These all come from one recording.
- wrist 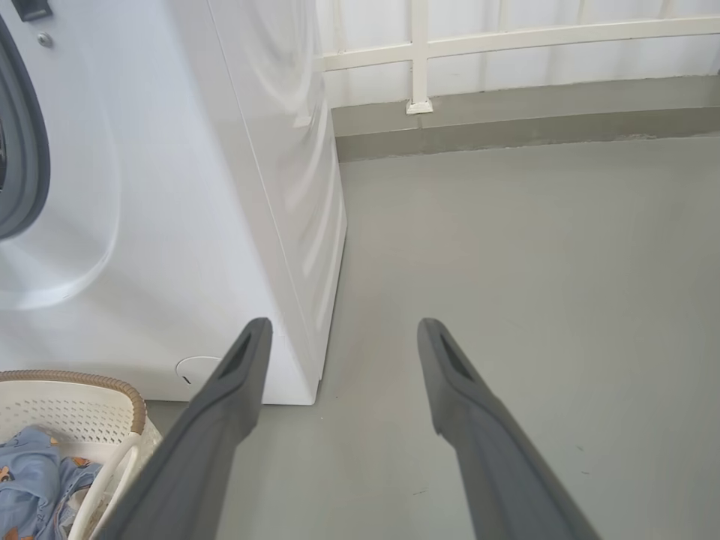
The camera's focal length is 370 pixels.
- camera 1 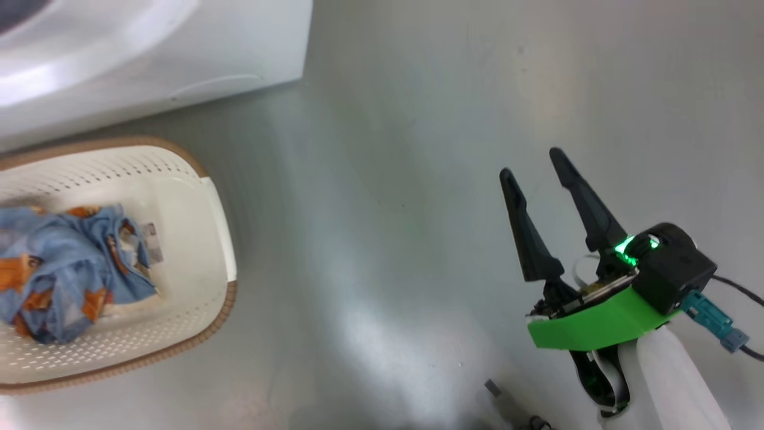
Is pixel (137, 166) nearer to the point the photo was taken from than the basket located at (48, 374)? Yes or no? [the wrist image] yes
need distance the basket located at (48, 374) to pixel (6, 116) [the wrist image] 29.7 cm
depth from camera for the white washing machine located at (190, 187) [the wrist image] 24.8 cm
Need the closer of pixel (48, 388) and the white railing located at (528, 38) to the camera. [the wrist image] pixel (48, 388)
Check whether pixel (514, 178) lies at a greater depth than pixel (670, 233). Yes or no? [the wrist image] yes
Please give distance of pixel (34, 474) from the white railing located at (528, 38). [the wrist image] 119.1 cm
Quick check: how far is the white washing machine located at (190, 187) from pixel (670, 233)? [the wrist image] 75.1 cm
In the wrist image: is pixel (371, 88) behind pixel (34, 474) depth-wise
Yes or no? yes
